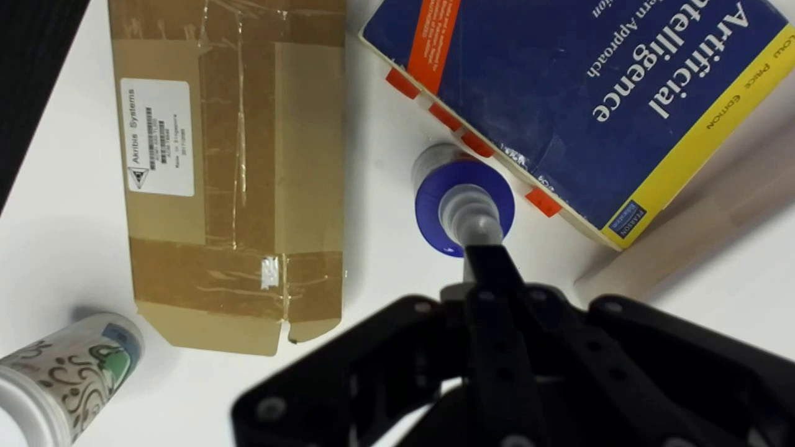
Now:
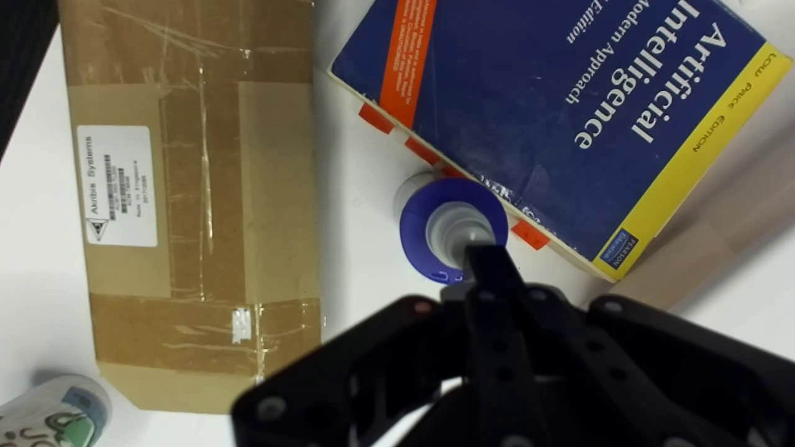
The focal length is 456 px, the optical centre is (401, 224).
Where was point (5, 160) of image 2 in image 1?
[49, 109]
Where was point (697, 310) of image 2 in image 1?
[696, 278]
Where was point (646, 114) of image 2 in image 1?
[664, 90]
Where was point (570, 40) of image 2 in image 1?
[595, 13]
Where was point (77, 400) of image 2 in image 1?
[115, 335]
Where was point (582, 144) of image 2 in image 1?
[600, 117]
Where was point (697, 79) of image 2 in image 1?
[716, 58]
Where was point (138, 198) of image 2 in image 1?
[177, 150]
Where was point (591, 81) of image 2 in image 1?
[613, 55]
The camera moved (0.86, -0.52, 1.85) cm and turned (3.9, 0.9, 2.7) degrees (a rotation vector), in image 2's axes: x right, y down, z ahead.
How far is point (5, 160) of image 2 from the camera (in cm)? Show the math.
Match in image 1: (49, 109)
Lens distortion: small
Corrected for the turn = (49, 109) rotated by (-3.9, -0.9, -2.7) degrees = (38, 157)
Parallax in x = 38 - 5 = 33 px
Pixels from centre = 38 - 401 = -363 px
Depth = (focal length * move right - pixels from centre * move ahead) / parallax = (456 * 0.86 - (-363) * 1.85) / 33 = (392.16 - (-671.55)) / 33 = 1063.71 / 33 = 32.2 cm
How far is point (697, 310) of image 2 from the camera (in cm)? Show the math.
Match in image 1: (696, 278)
Lens distortion: small
Corrected for the turn = (696, 278) rotated by (-3.9, -0.9, -2.7) degrees = (692, 295)
Parallax in y = 295 - 310 = -15 px
Pixels from centre = 295 - 224 = 71 px
Depth = (focal length * move down - pixels from centre * move ahead) / parallax = (456 * (-0.52) - 71 * 1.85) / (-15) = (-237.12 - 131.35) / (-15) = -368.47 / (-15) = 24.6 cm
